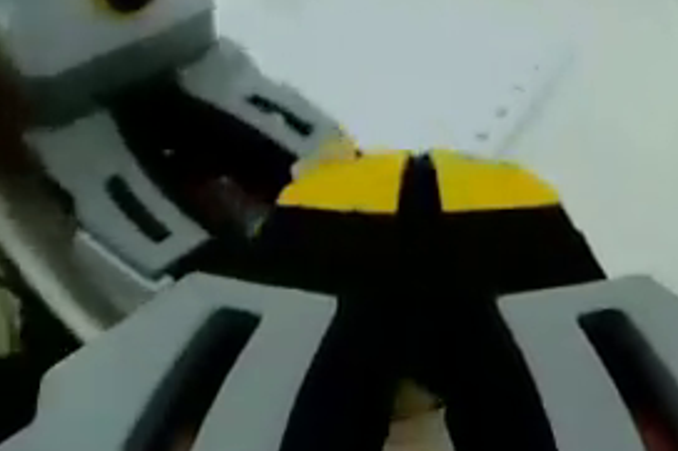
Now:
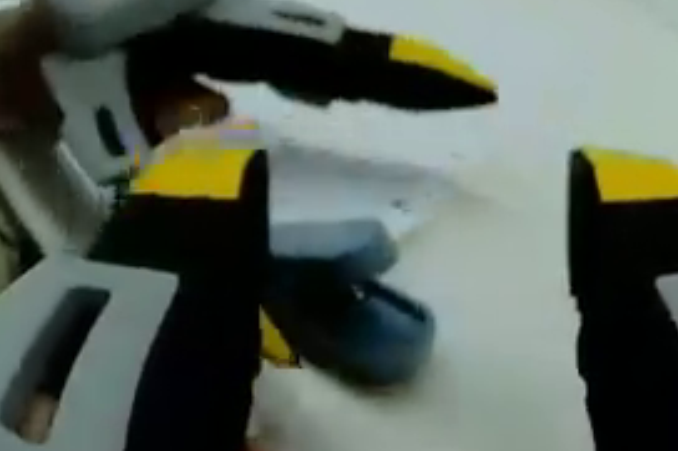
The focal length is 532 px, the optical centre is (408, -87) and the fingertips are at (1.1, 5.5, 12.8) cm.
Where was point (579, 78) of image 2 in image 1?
[584, 47]
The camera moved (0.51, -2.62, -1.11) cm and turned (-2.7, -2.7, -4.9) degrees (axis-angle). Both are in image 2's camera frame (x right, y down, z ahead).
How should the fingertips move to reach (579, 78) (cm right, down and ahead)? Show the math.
Same point in image 1: (584, 47)
Lens distortion: large, but it mostly cancels out here
Corrected for the turn = (584, 47) rotated by (2.7, 2.7, 4.9) degrees = (599, 38)
Shift in y = 38 - 78 = -40 px
Pixels from centre = 38 - (-87) = 125 px
Depth = (focal length · move down - pixels from centre · move ahead) / shift = (532 · (-2.62) - 125 · (-1.11)) / (-40) = (-1393.84 - (-138.75)) / (-40) = -1255.09 / (-40) = 31.4 cm
Right of the camera ≈ 10.9 cm
Down from the camera ≈ 10.5 cm
From the fingertips = (right, down, depth) - fingertips = (10.9, 10.5, 31.4) - (1.1, 5.5, 12.8) = (9.8, 5.0, 18.6) cm
Would the fingertips close on that exact spot? no
